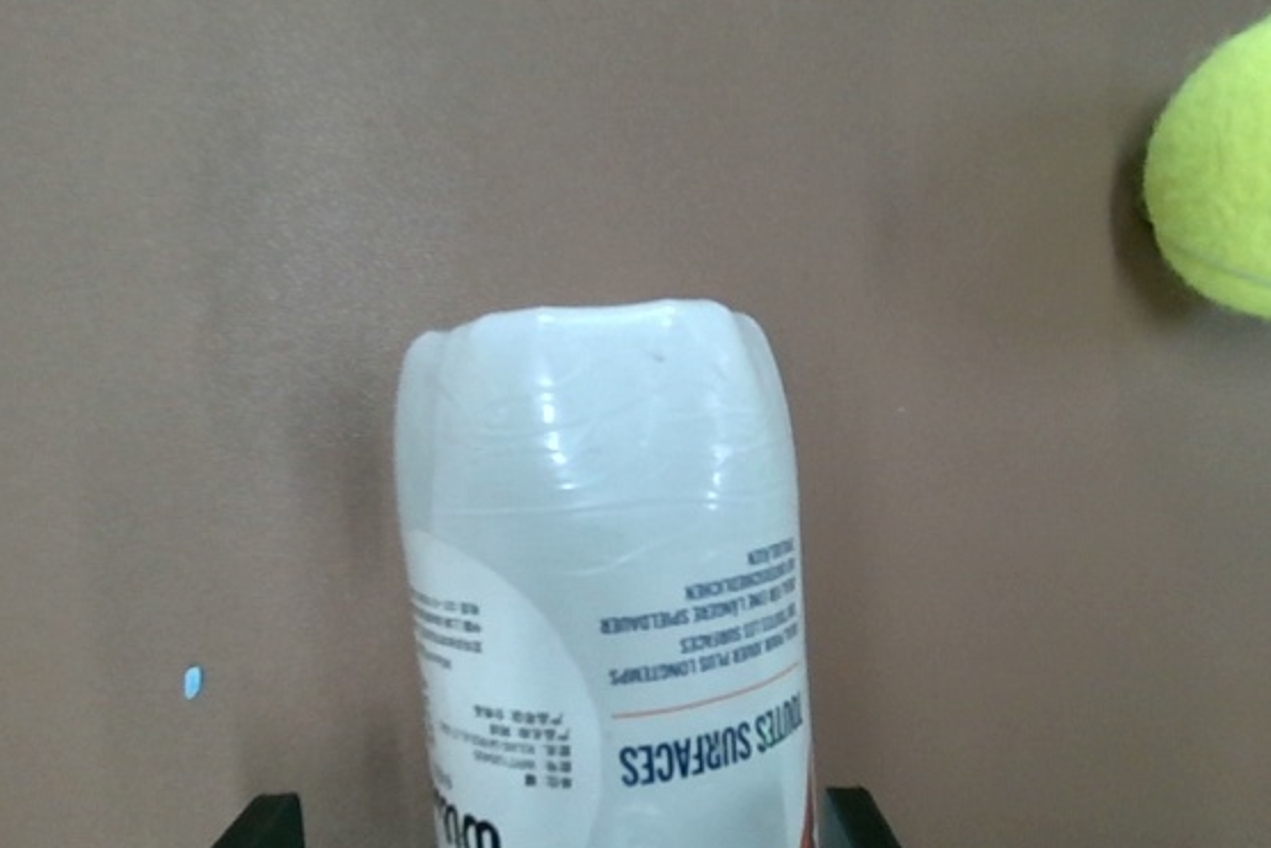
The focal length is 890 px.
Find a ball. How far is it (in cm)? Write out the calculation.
Location: (1244, 181)
Endpoints: (1245, 30), (1245, 311)
Span in the image = 311 - 30 = 281 px
True span ~ 5.9 cm
Distance from the camera = focal length * true span / span in the image = 890 * 5.9 / 281 = 18.7 cm
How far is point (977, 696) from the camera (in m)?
0.225
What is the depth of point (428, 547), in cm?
14.6
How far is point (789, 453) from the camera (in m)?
0.155
